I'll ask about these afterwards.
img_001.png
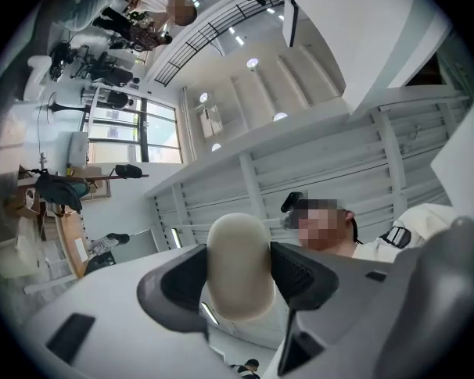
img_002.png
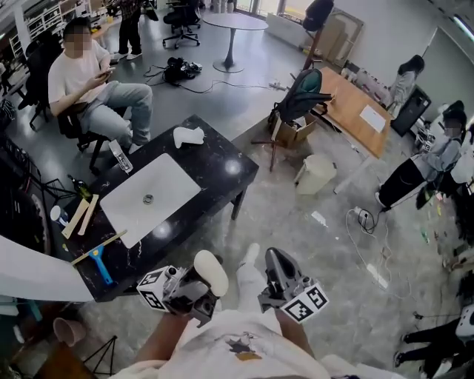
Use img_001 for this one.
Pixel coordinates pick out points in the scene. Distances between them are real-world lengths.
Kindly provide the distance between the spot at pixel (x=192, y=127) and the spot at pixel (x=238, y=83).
Roughly 3.55 m.
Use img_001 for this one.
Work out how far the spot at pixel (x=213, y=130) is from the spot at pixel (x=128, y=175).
Roughly 5.15 m.
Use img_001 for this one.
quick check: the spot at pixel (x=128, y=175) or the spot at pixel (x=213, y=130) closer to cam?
The spot at pixel (x=128, y=175).
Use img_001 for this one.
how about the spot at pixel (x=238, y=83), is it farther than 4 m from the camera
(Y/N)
Y.
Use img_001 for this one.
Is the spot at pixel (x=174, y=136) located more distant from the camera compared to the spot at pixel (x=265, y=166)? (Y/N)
Y.
